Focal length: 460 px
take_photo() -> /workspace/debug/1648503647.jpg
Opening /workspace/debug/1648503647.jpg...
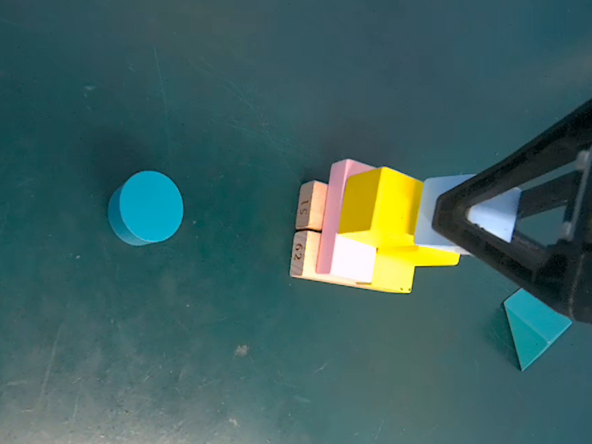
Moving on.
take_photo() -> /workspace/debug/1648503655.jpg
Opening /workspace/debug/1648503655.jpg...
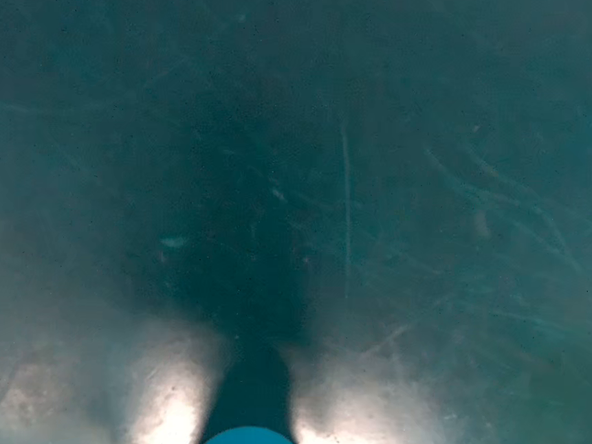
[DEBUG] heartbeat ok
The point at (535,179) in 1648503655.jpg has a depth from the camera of 106 mm.
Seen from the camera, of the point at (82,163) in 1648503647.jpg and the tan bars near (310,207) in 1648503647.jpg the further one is the tan bars near (310,207) in 1648503647.jpg.
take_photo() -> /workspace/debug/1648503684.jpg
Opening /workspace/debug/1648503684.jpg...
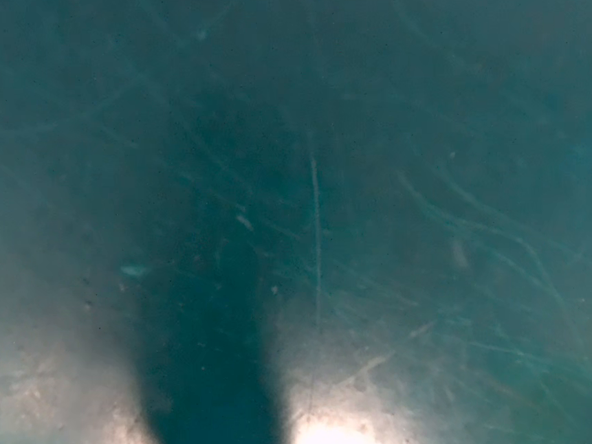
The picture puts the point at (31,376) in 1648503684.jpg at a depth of 88 mm.
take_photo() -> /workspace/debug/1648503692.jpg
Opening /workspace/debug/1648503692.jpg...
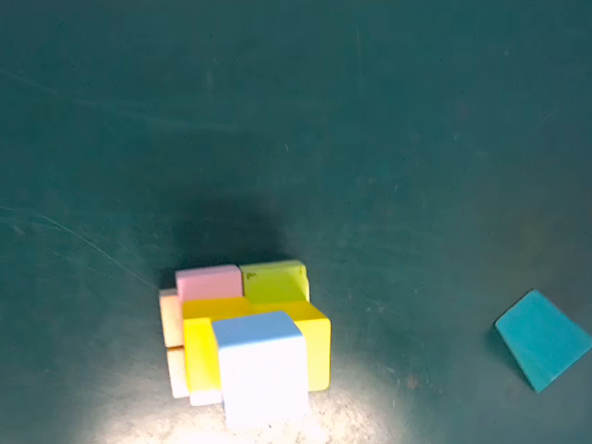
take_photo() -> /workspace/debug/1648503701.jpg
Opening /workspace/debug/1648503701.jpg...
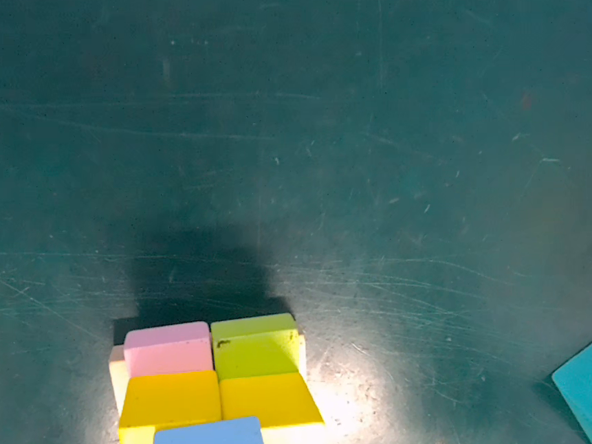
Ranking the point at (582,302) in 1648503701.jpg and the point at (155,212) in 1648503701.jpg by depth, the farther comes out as the point at (582,302) in 1648503701.jpg.
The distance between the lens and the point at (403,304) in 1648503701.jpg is 198 mm.
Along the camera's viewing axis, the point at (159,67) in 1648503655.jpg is 91 mm out.
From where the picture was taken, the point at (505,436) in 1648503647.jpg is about 373 mm away.
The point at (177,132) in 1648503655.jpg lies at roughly 93 mm from the camera.
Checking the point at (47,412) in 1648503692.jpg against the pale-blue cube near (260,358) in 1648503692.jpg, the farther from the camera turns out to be the point at (47,412) in 1648503692.jpg.
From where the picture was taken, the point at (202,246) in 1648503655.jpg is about 97 mm away.
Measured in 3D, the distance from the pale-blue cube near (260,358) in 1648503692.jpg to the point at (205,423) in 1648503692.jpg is 110 mm.
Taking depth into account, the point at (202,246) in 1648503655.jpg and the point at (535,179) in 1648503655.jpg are 69 mm apart.
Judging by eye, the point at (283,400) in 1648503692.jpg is 165 mm from the camera.
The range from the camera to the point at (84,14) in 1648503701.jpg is 152 mm.
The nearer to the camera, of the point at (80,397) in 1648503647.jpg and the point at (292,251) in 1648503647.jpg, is the point at (80,397) in 1648503647.jpg.
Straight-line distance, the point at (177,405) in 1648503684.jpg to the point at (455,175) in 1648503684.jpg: 71 mm.
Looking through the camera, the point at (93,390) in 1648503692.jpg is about 223 mm away.
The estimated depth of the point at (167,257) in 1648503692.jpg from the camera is 229 mm.
